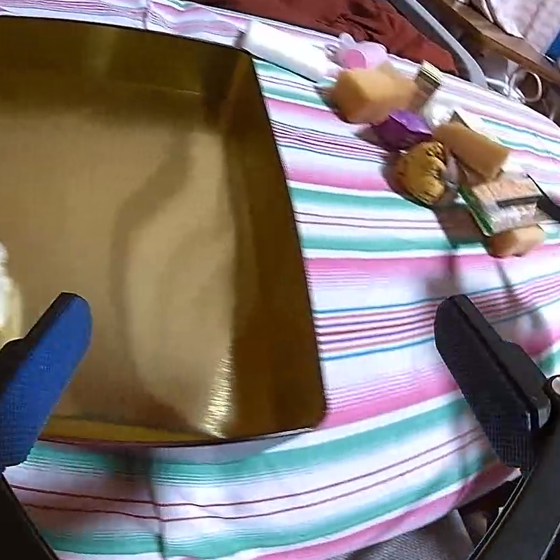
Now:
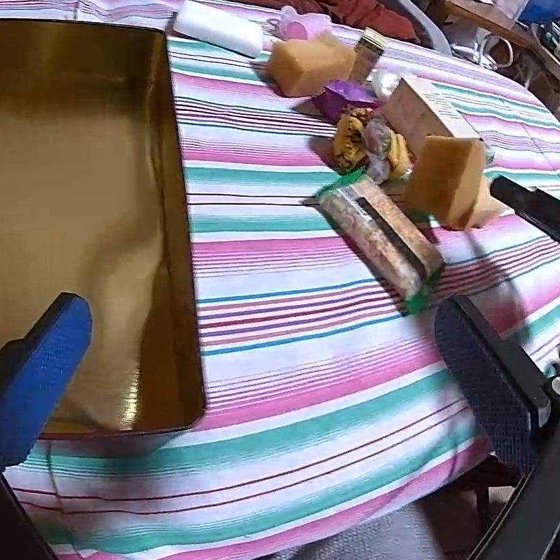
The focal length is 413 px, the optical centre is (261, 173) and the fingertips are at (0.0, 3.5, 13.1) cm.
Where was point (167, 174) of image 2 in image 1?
[253, 190]
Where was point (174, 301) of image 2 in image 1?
[270, 314]
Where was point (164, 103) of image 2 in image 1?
[253, 120]
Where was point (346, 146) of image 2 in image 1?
[411, 174]
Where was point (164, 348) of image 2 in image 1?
[258, 360]
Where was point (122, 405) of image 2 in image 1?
[217, 413]
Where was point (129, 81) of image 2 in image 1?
[205, 96]
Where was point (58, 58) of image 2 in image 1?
[132, 66]
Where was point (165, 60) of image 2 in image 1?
[252, 78]
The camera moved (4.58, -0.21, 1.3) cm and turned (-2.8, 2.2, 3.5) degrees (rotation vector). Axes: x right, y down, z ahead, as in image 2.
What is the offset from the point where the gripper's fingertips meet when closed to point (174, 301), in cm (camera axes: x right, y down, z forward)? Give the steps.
In image 1: (270, 314)
Lens distortion: small
With the camera's turn undone = (270, 314) rotated by (2.8, -2.2, -3.5) degrees = (262, 291)
Disparity in x = 262 - 174 = 88 px
Pixels from centre = 262 - 261 = 1 px
Depth = (focal length × move right - pixels from centre × move ahead) / disparity = (413 × 4.58 - 1 × 1.3) / 88 = (1891.54 - 1.3) / 88 = 1890.24 / 88 = 21.5 cm
Right of the camera ≈ -4.8 cm
Down from the camera ≈ 7.0 cm
From the fingertips = (right, down, depth) - fingertips = (-4.8, 7.0, 21.5) - (0.0, 3.5, 13.1) = (-4.8, 3.5, 8.4) cm
Is that point where the fingertips would close? no
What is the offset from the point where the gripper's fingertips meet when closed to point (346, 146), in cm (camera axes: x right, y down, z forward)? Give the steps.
In image 1: (411, 174)
Lens distortion: too large to triangulate
Depth by eye ≈ 33.5 cm
Right of the camera ≈ 7.0 cm
Down from the camera ≈ -2.3 cm
From the fingertips = (right, down, depth) - fingertips = (7.0, -2.3, 33.5) - (0.0, 3.5, 13.1) = (7.0, -5.8, 20.4) cm
Is that point where the fingertips would close? no
